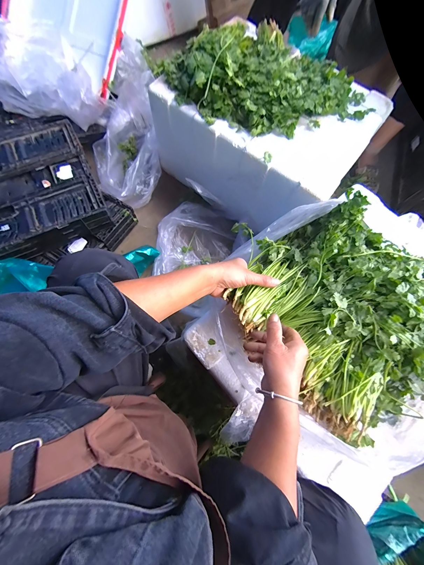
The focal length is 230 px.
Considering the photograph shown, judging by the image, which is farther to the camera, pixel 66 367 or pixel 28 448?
pixel 66 367

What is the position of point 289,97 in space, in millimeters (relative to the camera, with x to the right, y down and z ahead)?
(180, -433, 547)

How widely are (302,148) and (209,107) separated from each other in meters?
0.255

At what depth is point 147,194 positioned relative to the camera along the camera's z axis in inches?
32.67

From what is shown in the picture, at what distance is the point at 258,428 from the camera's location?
31.2cm

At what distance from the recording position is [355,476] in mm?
393

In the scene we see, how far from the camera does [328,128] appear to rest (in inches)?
23.44

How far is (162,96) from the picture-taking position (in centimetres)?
61.4

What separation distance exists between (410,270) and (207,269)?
328 millimetres

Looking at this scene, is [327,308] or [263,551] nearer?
[263,551]

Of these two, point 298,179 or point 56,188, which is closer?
point 298,179

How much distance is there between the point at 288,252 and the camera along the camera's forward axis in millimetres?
449

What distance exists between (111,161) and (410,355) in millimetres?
1011

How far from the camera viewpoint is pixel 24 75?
86.1 centimetres

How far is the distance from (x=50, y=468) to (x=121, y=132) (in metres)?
1.014

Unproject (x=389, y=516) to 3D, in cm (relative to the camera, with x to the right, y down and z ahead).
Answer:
(38.6, 50.9, 50.7)

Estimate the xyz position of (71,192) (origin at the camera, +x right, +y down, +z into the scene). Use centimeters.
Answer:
(-41.0, -26.4, 68.4)

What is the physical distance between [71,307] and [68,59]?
3.497 feet

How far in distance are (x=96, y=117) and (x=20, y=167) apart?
327 mm

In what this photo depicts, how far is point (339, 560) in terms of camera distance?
10.99 inches

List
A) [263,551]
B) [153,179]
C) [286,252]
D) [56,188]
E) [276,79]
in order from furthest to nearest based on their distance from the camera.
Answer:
[153,179], [56,188], [276,79], [286,252], [263,551]

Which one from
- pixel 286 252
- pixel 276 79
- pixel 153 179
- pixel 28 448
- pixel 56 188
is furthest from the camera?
pixel 153 179

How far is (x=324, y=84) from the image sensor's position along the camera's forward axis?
55.4cm
